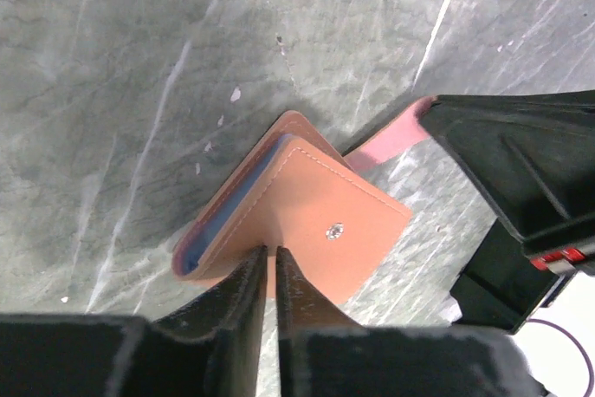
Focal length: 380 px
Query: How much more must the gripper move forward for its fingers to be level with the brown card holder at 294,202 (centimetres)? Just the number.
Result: 1.0
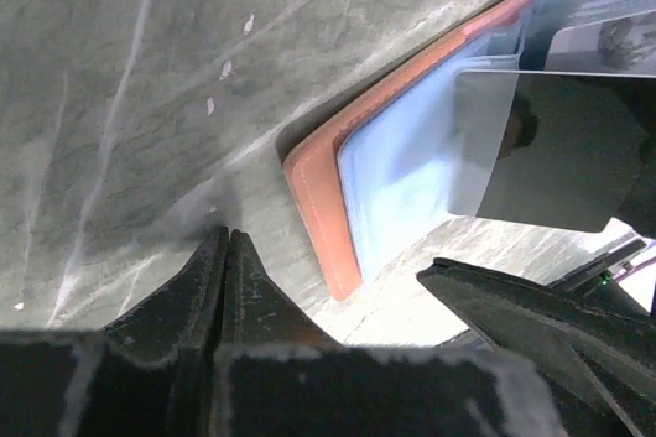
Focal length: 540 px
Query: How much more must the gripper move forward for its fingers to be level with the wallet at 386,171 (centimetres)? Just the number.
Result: 2.0
